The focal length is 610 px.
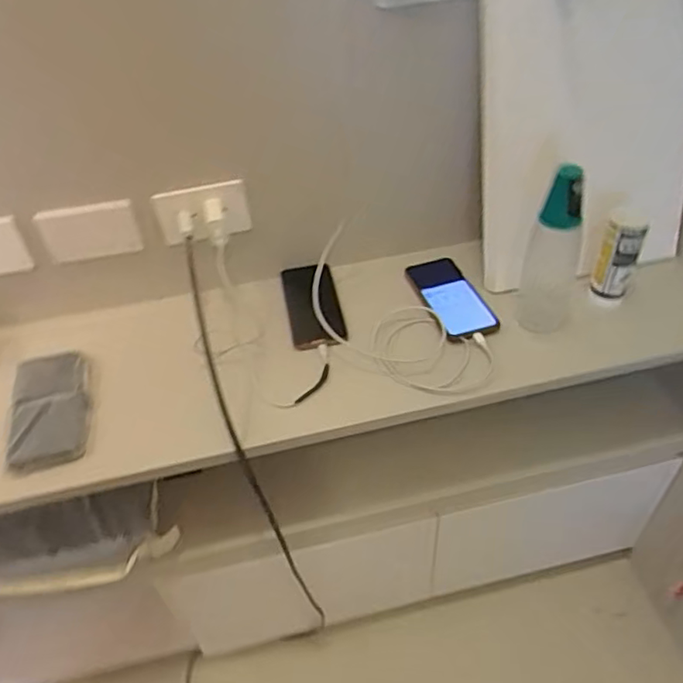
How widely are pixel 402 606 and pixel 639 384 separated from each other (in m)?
0.594

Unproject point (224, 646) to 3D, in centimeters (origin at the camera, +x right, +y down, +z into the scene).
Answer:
(-21.3, 55.8, 111.3)

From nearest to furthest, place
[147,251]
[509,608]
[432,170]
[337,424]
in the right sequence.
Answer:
[337,424], [147,251], [432,170], [509,608]

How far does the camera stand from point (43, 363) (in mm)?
804

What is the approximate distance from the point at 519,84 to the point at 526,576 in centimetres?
87.2

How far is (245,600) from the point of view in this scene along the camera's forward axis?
1068mm

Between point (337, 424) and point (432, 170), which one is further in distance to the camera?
point (432, 170)

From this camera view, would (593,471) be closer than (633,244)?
No

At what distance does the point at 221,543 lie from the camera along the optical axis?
2.894ft

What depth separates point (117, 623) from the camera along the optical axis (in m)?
1.060

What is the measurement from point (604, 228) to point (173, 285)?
612 mm

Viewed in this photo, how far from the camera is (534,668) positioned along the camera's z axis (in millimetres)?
1473

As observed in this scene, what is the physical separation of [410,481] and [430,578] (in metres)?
0.341

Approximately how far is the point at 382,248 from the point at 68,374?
590mm

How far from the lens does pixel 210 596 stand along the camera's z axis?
1.065 m

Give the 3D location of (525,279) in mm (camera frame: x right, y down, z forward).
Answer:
(268, -91, 887)

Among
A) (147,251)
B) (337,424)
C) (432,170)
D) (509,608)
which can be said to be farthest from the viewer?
(509,608)

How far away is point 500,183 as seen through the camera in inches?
36.65

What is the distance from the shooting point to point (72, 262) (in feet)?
2.846

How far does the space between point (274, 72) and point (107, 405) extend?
0.507m

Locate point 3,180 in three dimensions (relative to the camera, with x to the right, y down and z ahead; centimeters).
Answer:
(-42.9, -20.5, 77.3)

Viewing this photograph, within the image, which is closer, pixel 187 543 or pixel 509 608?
pixel 187 543

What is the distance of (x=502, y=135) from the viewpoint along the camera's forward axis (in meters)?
0.878
